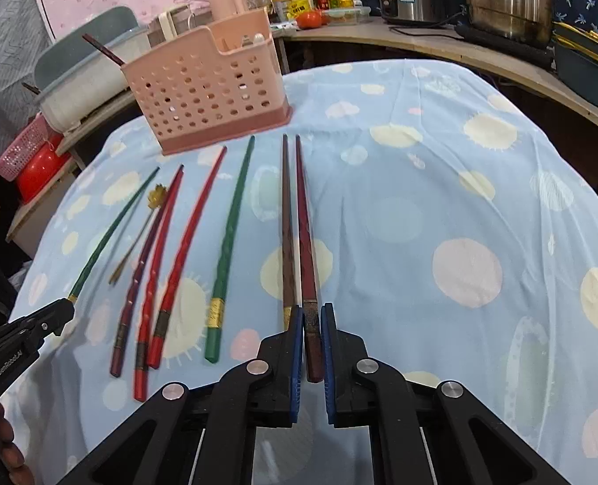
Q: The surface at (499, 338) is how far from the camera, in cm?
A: 11.0 cm from the camera.
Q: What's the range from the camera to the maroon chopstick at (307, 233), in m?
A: That's 0.185 m.
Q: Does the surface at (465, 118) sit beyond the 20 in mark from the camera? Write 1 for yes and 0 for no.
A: 0
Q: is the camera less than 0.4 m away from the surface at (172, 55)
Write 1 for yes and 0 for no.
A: 1
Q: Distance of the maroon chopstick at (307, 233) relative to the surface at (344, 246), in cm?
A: Looks like 2.8 cm.
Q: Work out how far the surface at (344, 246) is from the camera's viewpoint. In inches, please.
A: Maybe 6.8 in.
